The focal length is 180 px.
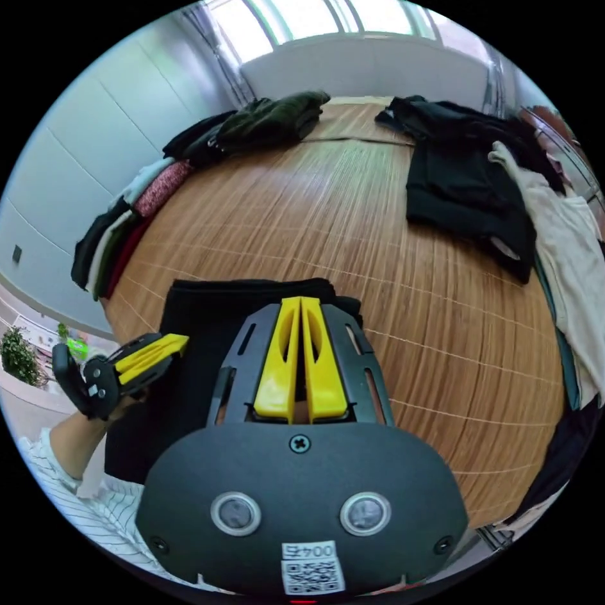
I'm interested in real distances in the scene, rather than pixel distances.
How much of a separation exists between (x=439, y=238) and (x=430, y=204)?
5.6cm

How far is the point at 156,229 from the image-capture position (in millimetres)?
459

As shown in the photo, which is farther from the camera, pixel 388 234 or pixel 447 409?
pixel 388 234

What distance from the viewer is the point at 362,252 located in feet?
0.718

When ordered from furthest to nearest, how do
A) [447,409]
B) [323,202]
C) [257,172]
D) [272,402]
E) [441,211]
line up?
[257,172], [323,202], [441,211], [447,409], [272,402]

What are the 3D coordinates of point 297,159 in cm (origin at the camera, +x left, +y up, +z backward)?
(1.4, 34.0, -35.0)

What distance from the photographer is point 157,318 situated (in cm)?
28.4

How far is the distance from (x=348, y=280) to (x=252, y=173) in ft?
1.280

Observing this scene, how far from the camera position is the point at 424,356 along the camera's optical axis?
6.18 inches

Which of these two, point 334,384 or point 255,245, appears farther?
point 255,245

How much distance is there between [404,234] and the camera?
0.696 ft

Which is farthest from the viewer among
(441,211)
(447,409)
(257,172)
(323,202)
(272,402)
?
(257,172)

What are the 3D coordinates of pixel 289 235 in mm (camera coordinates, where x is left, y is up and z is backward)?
(20, 102, -261)

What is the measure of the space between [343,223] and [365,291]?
11.3 centimetres

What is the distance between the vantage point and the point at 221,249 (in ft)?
0.966

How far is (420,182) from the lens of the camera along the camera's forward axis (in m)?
0.220

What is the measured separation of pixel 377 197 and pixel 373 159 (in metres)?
0.134

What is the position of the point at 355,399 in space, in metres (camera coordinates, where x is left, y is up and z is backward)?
(-0.020, -0.037, -0.060)

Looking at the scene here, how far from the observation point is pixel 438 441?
0.384 ft

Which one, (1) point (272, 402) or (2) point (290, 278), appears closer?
(1) point (272, 402)

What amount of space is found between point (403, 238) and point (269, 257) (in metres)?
0.191

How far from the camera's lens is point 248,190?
34.9 cm

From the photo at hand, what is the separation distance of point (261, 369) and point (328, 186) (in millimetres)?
324
